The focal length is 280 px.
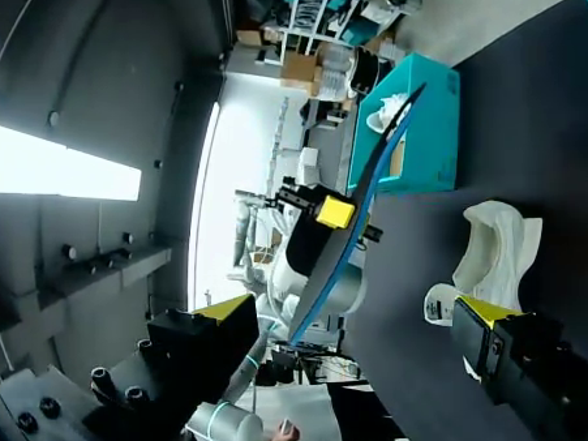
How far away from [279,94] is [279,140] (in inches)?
44.69

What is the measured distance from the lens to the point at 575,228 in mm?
215

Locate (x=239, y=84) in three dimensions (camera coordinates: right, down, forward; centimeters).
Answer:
(-115.0, -251.9, 469.5)

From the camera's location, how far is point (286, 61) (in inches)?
100.08

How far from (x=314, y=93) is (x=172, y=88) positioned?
3.083m

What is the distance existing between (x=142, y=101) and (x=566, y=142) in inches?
176.09

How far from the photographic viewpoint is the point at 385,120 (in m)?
0.685

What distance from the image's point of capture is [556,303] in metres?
0.232

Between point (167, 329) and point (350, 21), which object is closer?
point (167, 329)

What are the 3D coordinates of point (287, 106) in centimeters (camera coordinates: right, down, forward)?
(-16.0, -180.9, 413.8)

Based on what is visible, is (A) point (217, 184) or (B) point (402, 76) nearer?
(B) point (402, 76)

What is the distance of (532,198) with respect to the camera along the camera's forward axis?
0.299m

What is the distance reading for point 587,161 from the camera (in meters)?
0.193

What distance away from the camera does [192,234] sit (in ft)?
15.918

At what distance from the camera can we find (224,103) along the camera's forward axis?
472.4 cm

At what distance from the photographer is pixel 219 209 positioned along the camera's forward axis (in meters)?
4.865

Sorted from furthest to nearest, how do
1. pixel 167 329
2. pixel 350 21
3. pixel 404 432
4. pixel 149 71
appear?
pixel 149 71, pixel 350 21, pixel 404 432, pixel 167 329

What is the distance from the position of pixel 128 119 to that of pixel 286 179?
103.88 inches

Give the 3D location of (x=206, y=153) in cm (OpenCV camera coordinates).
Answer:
(-163.9, -117.5, 475.2)

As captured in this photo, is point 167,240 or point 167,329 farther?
point 167,240

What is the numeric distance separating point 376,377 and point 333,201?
0.778 meters

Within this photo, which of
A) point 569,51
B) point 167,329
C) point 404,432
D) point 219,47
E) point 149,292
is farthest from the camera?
point 149,292

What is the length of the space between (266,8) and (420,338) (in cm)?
368.6
